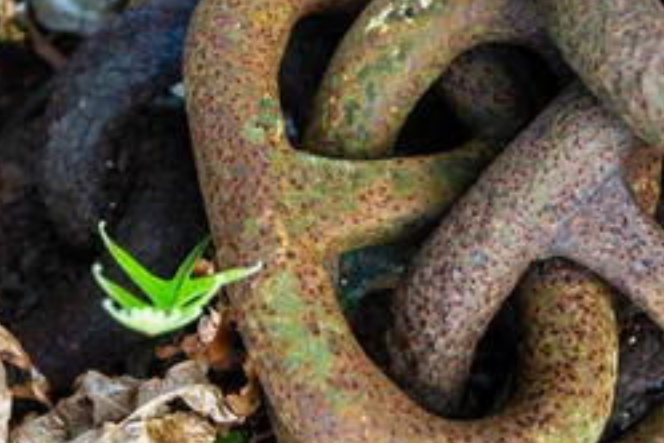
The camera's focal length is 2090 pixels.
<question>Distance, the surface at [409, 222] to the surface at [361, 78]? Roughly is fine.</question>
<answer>5 centimeters.</answer>
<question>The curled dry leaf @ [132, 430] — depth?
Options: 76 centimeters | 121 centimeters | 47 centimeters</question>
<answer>76 centimeters</answer>
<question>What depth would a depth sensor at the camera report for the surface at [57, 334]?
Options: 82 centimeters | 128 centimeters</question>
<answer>82 centimeters</answer>
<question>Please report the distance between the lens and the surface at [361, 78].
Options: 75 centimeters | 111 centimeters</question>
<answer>75 centimeters</answer>
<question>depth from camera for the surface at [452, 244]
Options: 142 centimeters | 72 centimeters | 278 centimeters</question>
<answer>72 centimeters</answer>
